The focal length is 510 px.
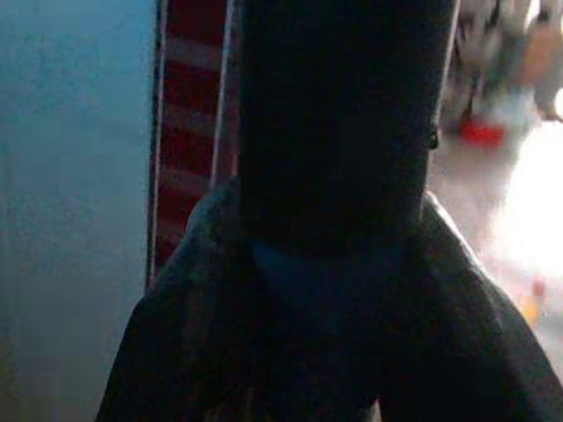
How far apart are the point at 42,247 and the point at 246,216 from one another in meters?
0.490

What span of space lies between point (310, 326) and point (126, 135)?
35.2cm

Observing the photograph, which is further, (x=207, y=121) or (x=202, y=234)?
(x=207, y=121)

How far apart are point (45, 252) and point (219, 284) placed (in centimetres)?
49.0

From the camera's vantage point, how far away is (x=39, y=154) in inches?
17.51

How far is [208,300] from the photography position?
62mm

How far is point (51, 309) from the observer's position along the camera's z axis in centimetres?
53.3

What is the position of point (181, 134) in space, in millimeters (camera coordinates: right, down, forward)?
(-73, -56, 369)

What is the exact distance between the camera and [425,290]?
65 mm

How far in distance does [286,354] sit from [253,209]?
0.023m

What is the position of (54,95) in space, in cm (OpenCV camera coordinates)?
(-18.7, -9.5, 40.7)

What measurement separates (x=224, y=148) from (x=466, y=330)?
12.13 inches

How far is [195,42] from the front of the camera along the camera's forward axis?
1.092 feet

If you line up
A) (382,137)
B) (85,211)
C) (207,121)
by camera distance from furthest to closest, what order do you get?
(85,211) > (207,121) > (382,137)

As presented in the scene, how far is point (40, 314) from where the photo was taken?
0.545 meters

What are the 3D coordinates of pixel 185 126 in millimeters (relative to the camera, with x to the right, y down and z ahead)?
(-69, -61, 364)

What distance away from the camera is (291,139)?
0.195 ft

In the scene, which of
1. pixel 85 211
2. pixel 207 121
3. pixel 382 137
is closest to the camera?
pixel 382 137

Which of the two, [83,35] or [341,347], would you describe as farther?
[83,35]

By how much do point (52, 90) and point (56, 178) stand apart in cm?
8.2

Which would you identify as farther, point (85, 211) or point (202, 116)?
point (85, 211)

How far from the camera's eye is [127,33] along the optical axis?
1.158 ft

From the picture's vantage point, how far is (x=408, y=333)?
0.218ft
